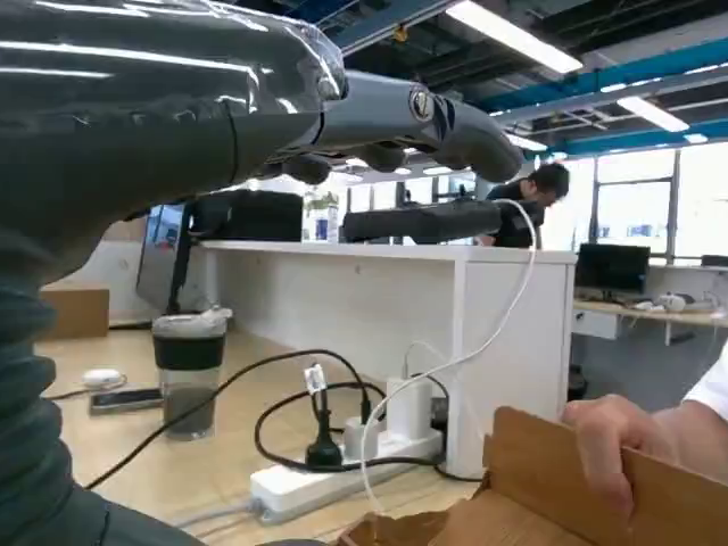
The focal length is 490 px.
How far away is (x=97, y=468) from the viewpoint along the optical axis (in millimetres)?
473

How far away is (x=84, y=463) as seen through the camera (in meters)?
0.484

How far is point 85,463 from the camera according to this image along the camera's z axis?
48.4cm

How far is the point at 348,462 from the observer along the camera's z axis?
17.12 inches

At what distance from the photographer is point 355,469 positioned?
425 millimetres
